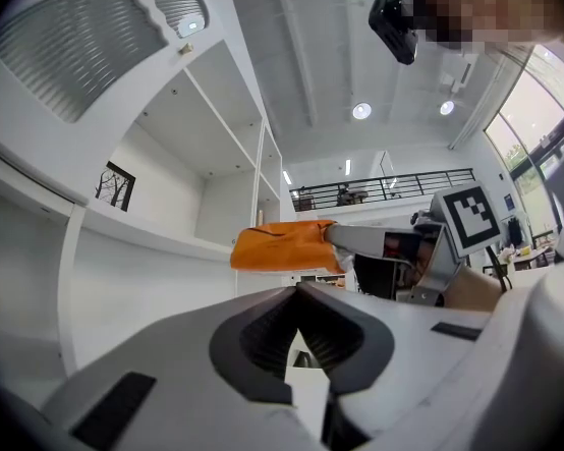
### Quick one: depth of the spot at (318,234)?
19.4 cm

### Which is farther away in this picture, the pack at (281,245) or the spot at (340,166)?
the spot at (340,166)

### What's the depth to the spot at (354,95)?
303.2 cm

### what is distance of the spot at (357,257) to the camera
18.1 cm

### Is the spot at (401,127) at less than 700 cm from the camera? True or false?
true

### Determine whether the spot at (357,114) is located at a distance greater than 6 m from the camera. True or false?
false

